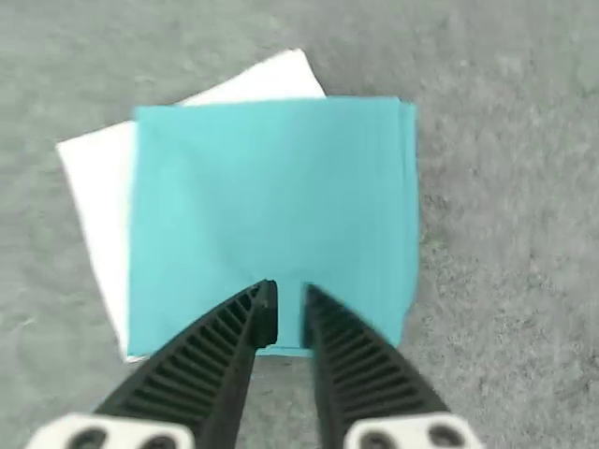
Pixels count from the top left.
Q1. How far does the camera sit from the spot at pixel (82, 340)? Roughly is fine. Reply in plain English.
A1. The estimated depth of the spot at pixel (82, 340) from the camera is 0.26 meters.

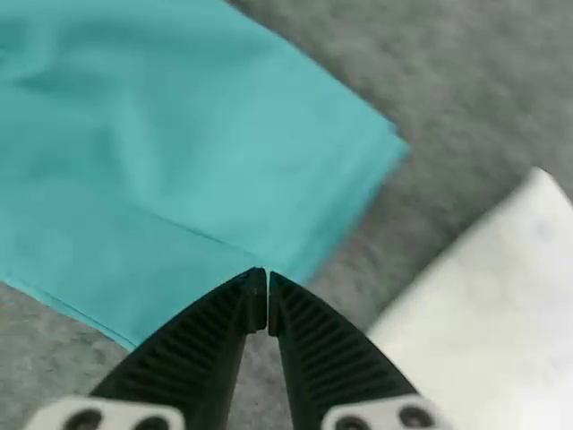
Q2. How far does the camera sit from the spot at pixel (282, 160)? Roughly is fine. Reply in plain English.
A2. The estimated depth of the spot at pixel (282, 160) from the camera is 0.20 meters.

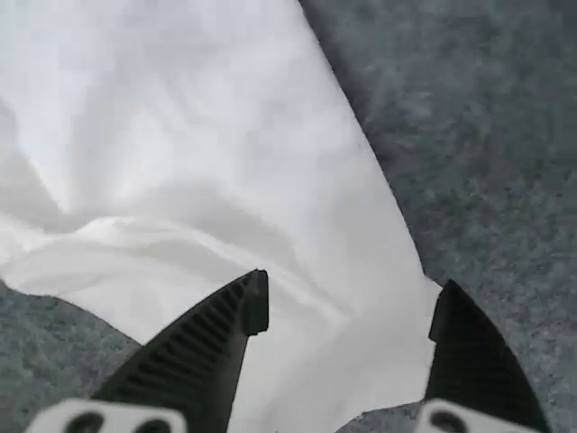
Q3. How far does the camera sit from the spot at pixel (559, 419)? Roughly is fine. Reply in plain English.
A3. The estimated depth of the spot at pixel (559, 419) from the camera is 0.23 meters.

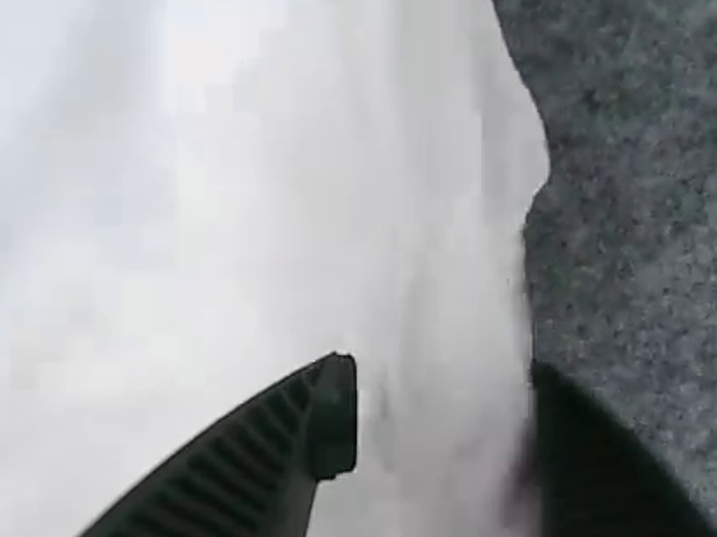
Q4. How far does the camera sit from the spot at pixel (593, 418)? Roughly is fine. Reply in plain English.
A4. The estimated depth of the spot at pixel (593, 418) from the camera is 0.11 meters.

